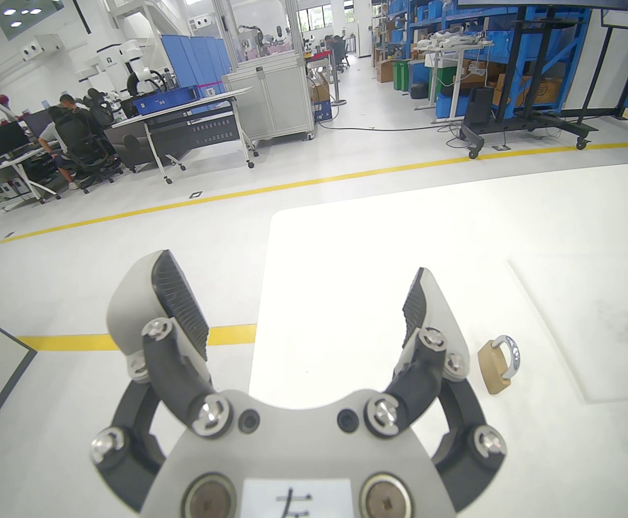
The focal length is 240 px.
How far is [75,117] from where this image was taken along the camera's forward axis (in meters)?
2.99

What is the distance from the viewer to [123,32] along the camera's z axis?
4532 mm

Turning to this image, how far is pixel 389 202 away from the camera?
477 millimetres

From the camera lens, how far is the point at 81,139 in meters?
3.10

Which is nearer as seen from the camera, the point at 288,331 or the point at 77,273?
the point at 288,331

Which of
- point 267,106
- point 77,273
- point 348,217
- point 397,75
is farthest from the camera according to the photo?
point 397,75

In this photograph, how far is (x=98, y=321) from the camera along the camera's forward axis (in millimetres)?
1388

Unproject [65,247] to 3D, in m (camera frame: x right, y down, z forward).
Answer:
(-2.326, -0.116, 2.141)

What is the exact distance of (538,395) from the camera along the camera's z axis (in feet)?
0.71

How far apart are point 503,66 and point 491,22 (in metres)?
1.19

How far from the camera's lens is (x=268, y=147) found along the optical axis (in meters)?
2.98

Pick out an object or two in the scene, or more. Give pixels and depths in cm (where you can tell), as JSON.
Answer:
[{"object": "padlock", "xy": [500, 365], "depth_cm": 21.8}, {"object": "thin clear sheet", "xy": [569, 319]}]

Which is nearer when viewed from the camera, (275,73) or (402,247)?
(402,247)

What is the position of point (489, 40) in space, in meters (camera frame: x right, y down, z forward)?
(1.968, -2.329, 2.230)

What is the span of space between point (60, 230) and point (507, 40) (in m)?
5.10

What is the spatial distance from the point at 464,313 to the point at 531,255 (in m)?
0.16

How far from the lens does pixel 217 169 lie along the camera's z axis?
110.08 inches

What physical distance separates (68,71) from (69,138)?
2.91 metres
